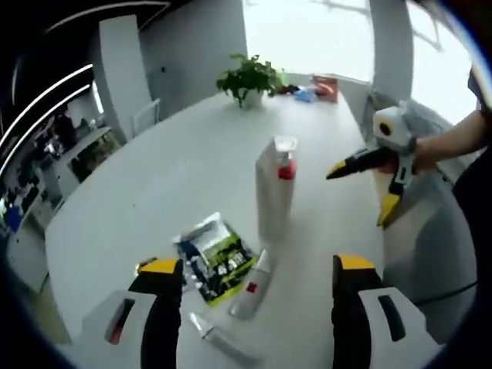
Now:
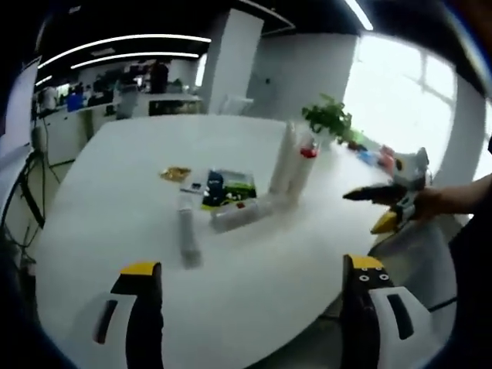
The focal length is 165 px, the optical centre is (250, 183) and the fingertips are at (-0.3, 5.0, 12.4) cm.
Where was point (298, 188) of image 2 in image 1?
[288, 210]
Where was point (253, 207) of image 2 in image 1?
[264, 278]
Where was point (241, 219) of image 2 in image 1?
[260, 297]
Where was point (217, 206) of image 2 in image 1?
[221, 293]
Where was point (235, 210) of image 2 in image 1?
[250, 297]
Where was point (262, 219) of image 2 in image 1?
[276, 273]
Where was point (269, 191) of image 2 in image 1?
[260, 237]
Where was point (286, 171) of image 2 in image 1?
[274, 210]
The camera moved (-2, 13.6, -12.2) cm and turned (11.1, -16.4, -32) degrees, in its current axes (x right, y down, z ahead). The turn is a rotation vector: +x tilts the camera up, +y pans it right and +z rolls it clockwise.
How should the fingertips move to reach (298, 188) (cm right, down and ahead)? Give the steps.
In image 1: (288, 210)
Lens distortion: small
Corrected for the turn = (288, 210) rotated by (-11.1, 16.4, 32) degrees = (310, 281)
Shift in y = 281 - 188 = 93 px
Pixels from centre = 281 - 183 = 98 px
Depth = (focal length * move down - pixels from centre * move ahead) / shift = (165 * 13.6 - 98 * (-12.2)) / 93 = (2244 - (-1195.6)) / 93 = 3439.6 / 93 = 37.0 cm
Right of the camera ≈ 11.2 cm
Down from the camera ≈ 1.1 cm
From the fingertips = (right, down, depth) - fingertips = (11.2, 1.1, 37.0) - (-0.3, 5.0, 12.4) = (11.5, -3.9, 24.6) cm
Between the fingers? no
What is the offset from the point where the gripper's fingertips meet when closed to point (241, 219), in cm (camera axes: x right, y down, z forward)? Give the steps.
In image 1: (260, 297)
Lens distortion: too large to triangulate
Depth ≈ 29.2 cm
Right of the camera = (x - centre x) * depth / focal length = (241 - 250) * 29.2 / 165 = -1.6 cm
Down from the camera = (y - centre y) * depth / focal length = (219 - 183) * 29.2 / 165 = 6.4 cm
From the fingertips = (right, down, depth) - fingertips = (-1.6, 6.4, 29.2) - (-0.3, 5.0, 12.4) = (-1.3, 1.4, 16.8) cm
Between the fingers? no
